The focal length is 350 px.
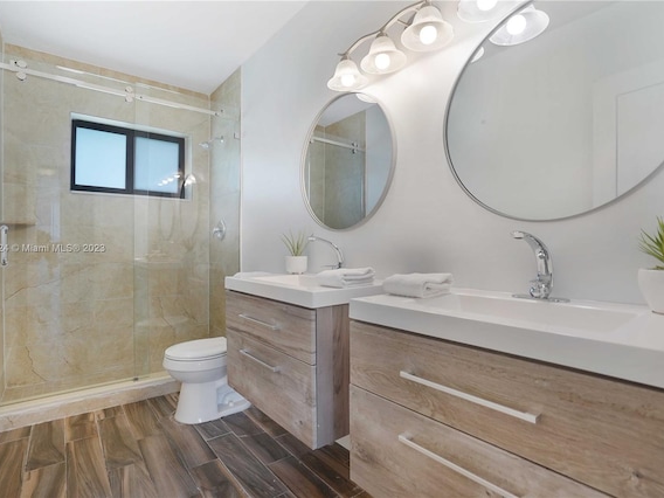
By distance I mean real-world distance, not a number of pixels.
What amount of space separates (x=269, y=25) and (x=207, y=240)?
1704 millimetres

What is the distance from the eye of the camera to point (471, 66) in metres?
1.28

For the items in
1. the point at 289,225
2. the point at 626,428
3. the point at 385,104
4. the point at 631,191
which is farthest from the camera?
the point at 289,225

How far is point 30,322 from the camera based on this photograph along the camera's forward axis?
2.40m

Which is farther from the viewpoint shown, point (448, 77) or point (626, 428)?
point (448, 77)

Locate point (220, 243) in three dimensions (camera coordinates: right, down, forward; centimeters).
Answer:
(-93, -5, 292)

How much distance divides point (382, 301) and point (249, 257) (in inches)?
68.9

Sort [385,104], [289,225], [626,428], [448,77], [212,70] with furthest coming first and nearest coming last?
[212,70] > [289,225] > [385,104] > [448,77] > [626,428]

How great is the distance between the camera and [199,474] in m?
1.57

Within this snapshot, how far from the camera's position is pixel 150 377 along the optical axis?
2546mm

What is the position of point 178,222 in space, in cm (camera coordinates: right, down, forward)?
(-126, -22, 285)

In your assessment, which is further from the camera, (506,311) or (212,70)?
(212,70)

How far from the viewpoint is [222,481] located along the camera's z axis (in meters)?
1.53

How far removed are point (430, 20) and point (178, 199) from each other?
2.31m

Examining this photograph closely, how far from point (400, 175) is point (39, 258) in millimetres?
2520

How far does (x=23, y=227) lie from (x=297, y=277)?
6.44 feet

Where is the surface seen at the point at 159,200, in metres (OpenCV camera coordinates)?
(-1.37, -0.39, 2.77)

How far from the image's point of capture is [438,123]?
1.39 m

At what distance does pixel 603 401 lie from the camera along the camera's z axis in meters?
0.61

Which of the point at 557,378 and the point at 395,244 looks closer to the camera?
the point at 557,378

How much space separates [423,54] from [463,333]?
3.89ft

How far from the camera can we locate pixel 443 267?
1.37 meters

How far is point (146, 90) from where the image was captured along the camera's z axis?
2.72 meters
